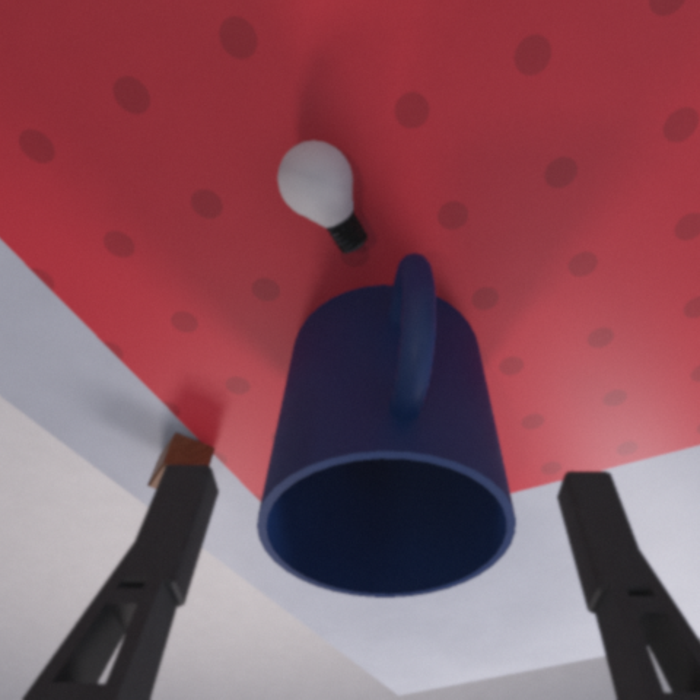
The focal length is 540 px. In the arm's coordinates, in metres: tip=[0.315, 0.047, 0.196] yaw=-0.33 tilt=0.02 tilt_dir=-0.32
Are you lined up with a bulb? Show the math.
Bulb: at (323, 191)
Spot straight below the gripper: (386, 224)
Error right in the picture ≈ -0.021 m
Error up in the picture ≈ 0.024 m
Picture right, in the arm's axes = (cos(yaw), sin(yaw)) = (cos(-0.33), sin(-0.33)) = (0.946, -0.324)
Picture up, in the arm's axes = (-sin(yaw), cos(yaw)) = (0.324, 0.946)
Move = error right · picture right + error up · picture up = -0.021 · (0.946, -0.324) + 0.024 · (0.324, 0.946) = (-0.012, 0.030) m
Target = tip + move = (0.315, 0.047) + (-0.012, 0.030) = (0.303, 0.077) m
Length of the move = √((-0.012)² + 0.030²) = 0.032 m
Lined up (within 0.02 m)? 0.032 ≥ 0.02, so no
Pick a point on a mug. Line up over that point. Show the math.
Mug: at (356, 417)
Spot straight below the gripper: (386, 224)
Error right in the picture ≈ -0.010 m
Error up in the picture ≈ -0.028 m
Picture right, in the arm's axes = (cos(yaw), sin(yaw)) = (cos(-0.33), sin(-0.33)) = (0.946, -0.324)
Picture up, in the arm's axes = (-sin(yaw), cos(yaw)) = (0.324, 0.946)
Move = error right · picture right + error up · picture up = -0.010 · (0.946, -0.324) + (-0.028) · (0.324, 0.946) = (-0.019, -0.023) m
Target = tip + move = (0.315, 0.047) + (-0.019, -0.023) = (0.296, 0.024) m
Length of the move = √((-0.019)² + (-0.023)²) = 0.030 m
Lined up already (within 0.02 m)? 0.030 ≥ 0.02, so no
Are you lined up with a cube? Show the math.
Cube: at (181, 454)
Spot straight below the gripper: (386, 224)
Error right in the picture ≈ -0.101 m
Error up in the picture ≈ -0.118 m
Picture right, in the arm's axes = (cos(yaw), sin(yaw)) = (cos(-0.33), sin(-0.33)) = (0.946, -0.324)
Picture up, in the arm's axes = (-sin(yaw), cos(yaw)) = (0.324, 0.946)
Move = error right · picture right + error up · picture up = -0.101 · (0.946, -0.324) + (-0.118) · (0.324, 0.946) = (-0.134, -0.079) m
Target = tip + move = (0.315, 0.047) + (-0.134, -0.079) = (0.181, -0.032) m
Length of the move = √((-0.134)² + (-0.079)²) = 0.156 m
Lined up (within 0.02 m)? 0.156 ≥ 0.02, so no
